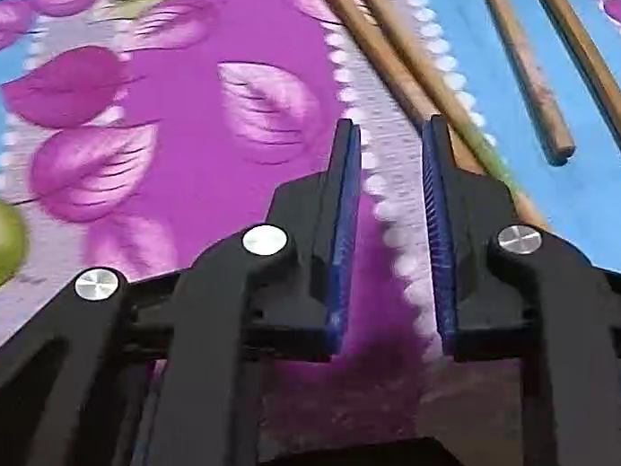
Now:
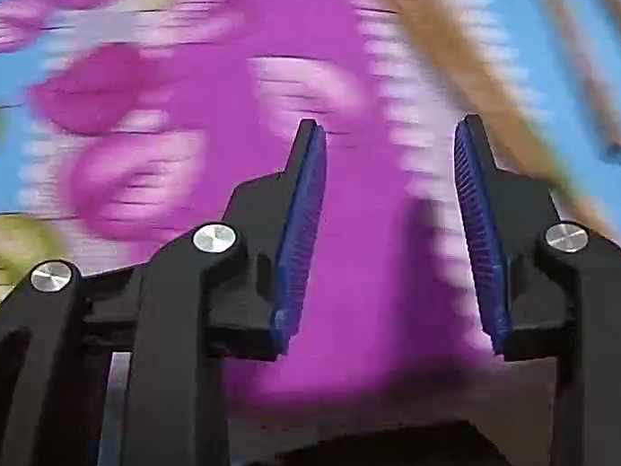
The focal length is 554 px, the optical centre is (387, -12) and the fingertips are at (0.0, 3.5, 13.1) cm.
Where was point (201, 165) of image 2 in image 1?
[154, 155]
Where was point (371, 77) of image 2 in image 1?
[330, 82]
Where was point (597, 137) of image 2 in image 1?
[542, 142]
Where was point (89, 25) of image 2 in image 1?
[63, 30]
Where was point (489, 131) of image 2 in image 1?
[451, 134]
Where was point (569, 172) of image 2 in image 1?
[509, 174]
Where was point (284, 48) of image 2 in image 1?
[246, 55]
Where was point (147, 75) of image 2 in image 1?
[116, 76]
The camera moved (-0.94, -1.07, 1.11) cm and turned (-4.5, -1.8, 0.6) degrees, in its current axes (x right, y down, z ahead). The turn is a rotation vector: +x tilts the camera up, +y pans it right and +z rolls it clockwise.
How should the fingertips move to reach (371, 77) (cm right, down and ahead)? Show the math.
Match in image 1: (330, 82)
Lens distortion: small
Without the rotation = (330, 82) rotated by (4.5, 1.8, -0.6) degrees = (349, 38)
Disparity in y = 38 - 77 = -39 px
Pixels from centre = 38 - (-12) = 50 px
Depth = (focal length * move down - pixels from centre * move ahead) / disparity = (554 * (-1.07) - 50 * 1.11) / (-39) = (-592.78 - 55.5) / (-39) = -648.28 / (-39) = 16.6 cm
Right of the camera = (x - centre x) * depth / focal length = (371 - 387) * 16.6 / 554 = -0.5 cm
Down from the camera = (y - centre y) * depth / focal length = (77 - (-12)) * 16.6 / 554 = 2.7 cm
Offset = (right, down, depth) - fingertips = (-0.5, 2.7, 16.6) - (0.0, 3.5, 13.1) = (-0.5, -0.8, 3.5) cm
If I closed now, would that point be between the fingertips? no
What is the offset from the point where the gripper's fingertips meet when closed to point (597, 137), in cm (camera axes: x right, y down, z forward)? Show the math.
Match in image 1: (542, 142)
Lens distortion: too large to triangulate
Depth by eye ~ 15.4 cm
Right of the camera ~ 6.3 cm
Down from the camera ~ 4.5 cm
Offset = (right, down, depth) - fingertips = (6.3, 4.5, 15.4) - (0.0, 3.5, 13.1) = (6.3, 1.0, 2.3) cm
If I closed now, would that point be between the fingertips? no
